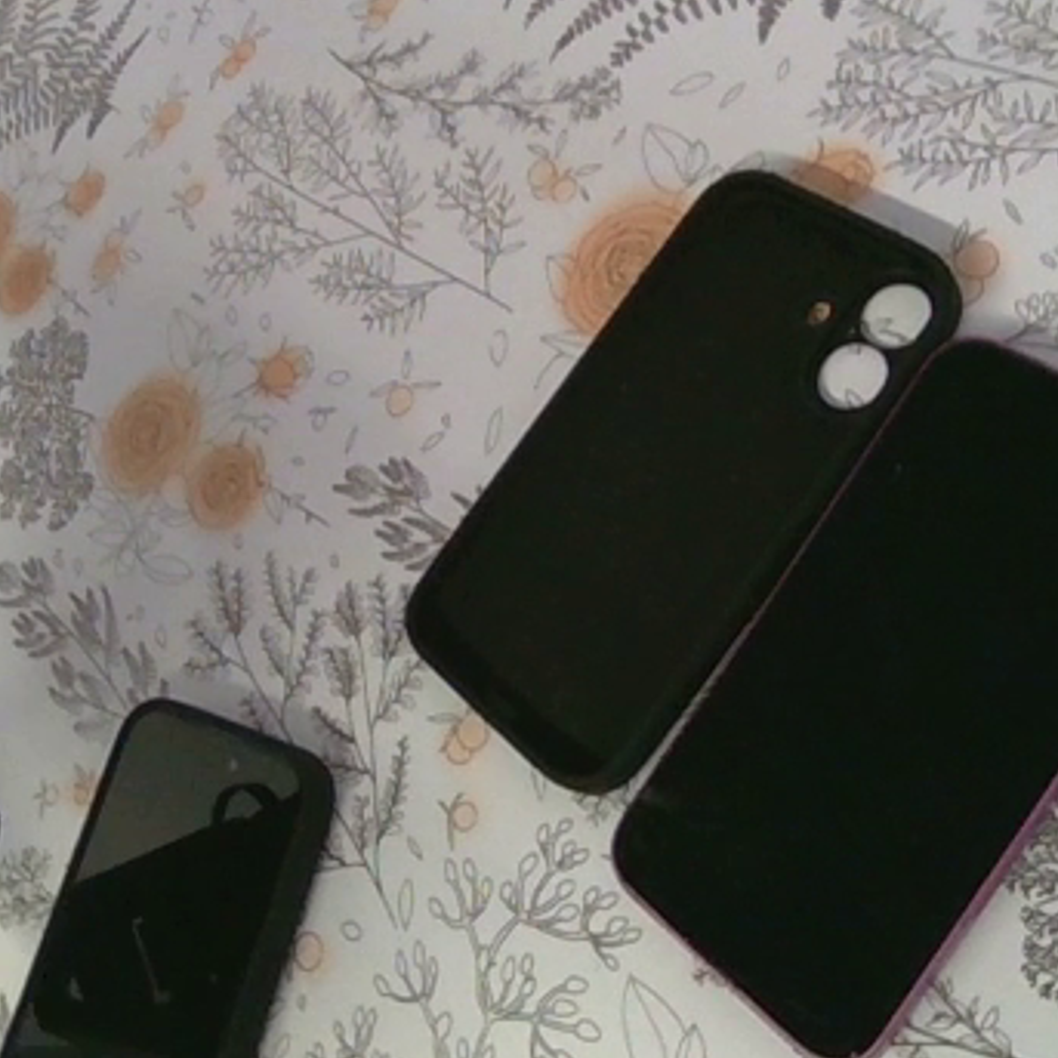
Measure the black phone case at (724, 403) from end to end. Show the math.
True size: about 15.2 cm
Edges: (494, 726), (858, 217)
Apparent size = sqrt((858 - 494)^2 + (726 - 217)^2) = 626 px
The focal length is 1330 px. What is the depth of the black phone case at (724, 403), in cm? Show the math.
Depth = focal length * true size / apparent size = 1330 * 15.2 / 626 = 32.3 cm
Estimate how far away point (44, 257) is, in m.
0.49
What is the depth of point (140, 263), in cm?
46.5
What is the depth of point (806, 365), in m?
0.32
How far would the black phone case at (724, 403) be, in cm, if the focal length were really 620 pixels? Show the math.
Depth = focal length * true size / apparent size = 620 * 15.2 / 626 = 15.1 cm
